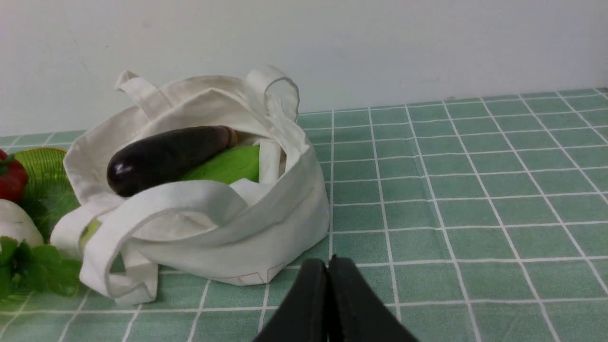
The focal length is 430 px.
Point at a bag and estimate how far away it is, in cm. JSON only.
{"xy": [220, 231], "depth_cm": 28.6}
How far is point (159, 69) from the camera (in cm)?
59.1
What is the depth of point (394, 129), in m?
0.549
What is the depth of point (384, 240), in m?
0.376
